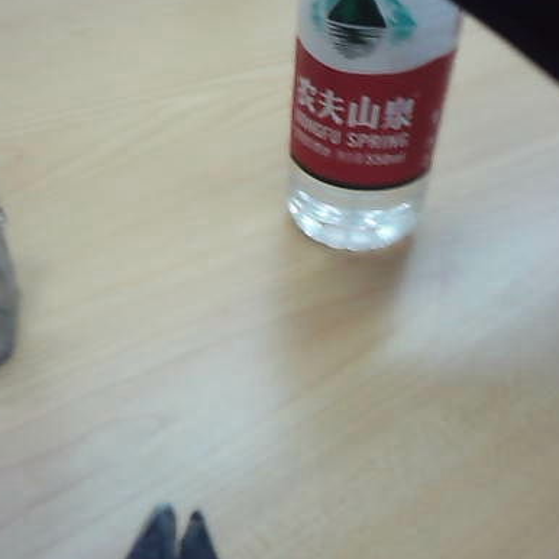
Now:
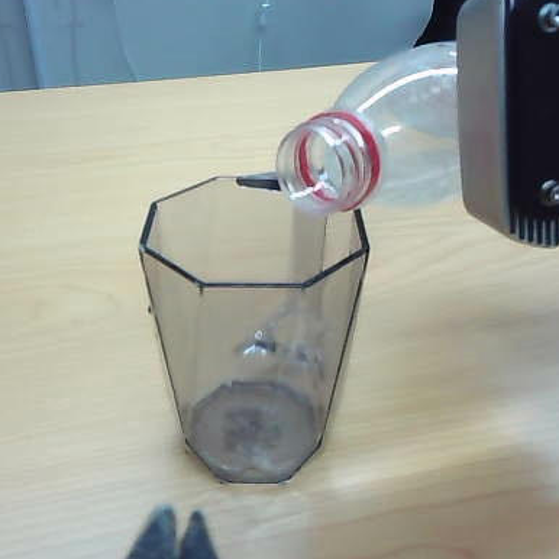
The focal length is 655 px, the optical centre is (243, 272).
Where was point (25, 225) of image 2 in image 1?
out of view
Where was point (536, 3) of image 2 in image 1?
out of view
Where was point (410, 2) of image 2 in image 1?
out of view
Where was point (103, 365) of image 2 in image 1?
out of view
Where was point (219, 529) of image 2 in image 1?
out of view
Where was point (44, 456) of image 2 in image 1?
out of view
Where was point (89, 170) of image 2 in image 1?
out of view
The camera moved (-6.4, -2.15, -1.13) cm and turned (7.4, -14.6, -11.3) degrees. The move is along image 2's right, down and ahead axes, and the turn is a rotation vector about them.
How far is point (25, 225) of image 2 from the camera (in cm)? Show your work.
Same point in image 1: out of view, so can't triangulate
Depth by eye ≈ 43.6 cm
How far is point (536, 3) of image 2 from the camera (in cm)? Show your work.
Same point in image 1: out of view, so can't triangulate
Depth by eye ≈ 17.1 cm
